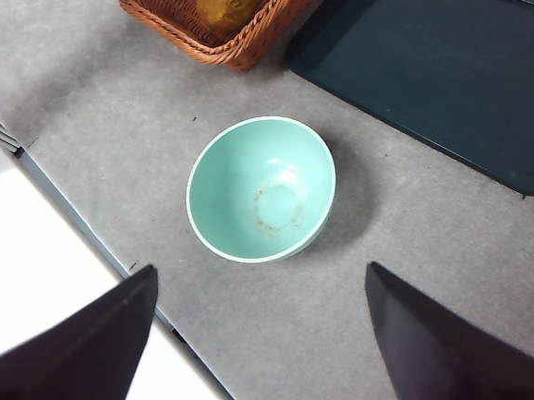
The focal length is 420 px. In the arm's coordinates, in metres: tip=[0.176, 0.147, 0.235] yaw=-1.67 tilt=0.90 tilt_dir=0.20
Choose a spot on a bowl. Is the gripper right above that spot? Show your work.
Bowl: pixel (262, 188)
Where the gripper would land: (361, 347)
Offset right in the picture: about -0.072 m
Offset up in the picture: about 0.134 m
Picture right, in the arm's axes = (cos(yaw), sin(yaw)) = (cos(-1.67), sin(-1.67)) = (-0.099, -0.995)
Picture up, in the arm's axes = (-sin(yaw), cos(yaw)) = (0.995, -0.099)
Move = offset right * picture right + offset up * picture up = -0.072 * (-0.099, -0.995) + 0.134 * (0.995, -0.099) = (0.140, 0.058) m
New position = tip + move = (0.176, 0.147) + (0.140, 0.058) = (0.316, 0.205) m
Length of the move = sqrt(0.140^2 + 0.058^2) = 0.152 m
Lined up (within 0.02 m)? 0.152 >= 0.02, so no
